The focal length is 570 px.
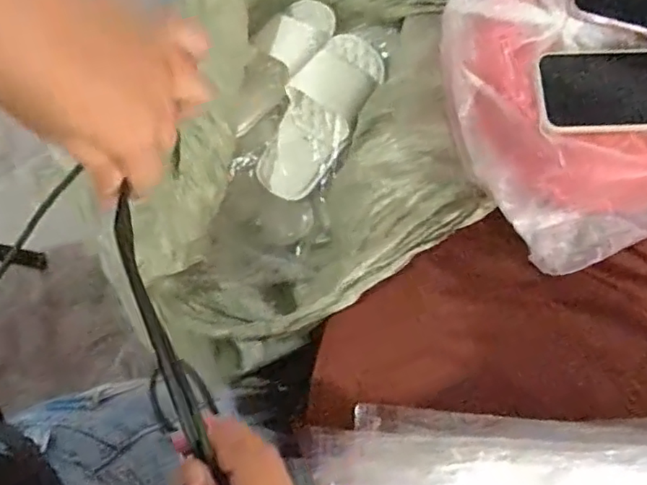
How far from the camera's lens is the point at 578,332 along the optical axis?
23.00 inches

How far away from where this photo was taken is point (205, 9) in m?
0.731

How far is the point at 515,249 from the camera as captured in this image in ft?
1.965

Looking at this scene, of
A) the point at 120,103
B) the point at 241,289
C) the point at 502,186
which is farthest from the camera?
the point at 241,289

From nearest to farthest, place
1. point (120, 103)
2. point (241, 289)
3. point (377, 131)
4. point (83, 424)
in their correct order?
point (120, 103) < point (83, 424) < point (377, 131) < point (241, 289)

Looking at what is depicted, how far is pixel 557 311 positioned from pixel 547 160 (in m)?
0.178

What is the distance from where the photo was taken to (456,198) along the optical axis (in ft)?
1.993

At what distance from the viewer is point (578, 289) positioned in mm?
594

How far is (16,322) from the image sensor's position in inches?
45.42

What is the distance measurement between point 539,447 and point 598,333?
0.487 feet

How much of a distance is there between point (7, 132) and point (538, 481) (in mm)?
1236

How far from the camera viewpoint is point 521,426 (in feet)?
1.713

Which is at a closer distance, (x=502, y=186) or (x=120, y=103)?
(x=120, y=103)

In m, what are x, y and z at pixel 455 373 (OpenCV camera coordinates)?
(0.137, 0.136, 0.590)

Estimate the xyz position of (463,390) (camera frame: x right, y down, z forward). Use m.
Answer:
(0.144, 0.152, 0.584)

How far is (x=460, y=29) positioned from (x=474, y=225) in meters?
0.199

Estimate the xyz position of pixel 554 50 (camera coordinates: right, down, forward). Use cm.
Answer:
(21.3, -17.7, 52.1)

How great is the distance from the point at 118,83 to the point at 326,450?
398 millimetres

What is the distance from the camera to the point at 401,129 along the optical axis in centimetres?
62.1

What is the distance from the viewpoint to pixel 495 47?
523 mm

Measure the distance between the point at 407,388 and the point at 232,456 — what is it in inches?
13.47

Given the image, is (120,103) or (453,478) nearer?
(120,103)

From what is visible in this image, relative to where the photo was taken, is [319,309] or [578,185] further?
[319,309]
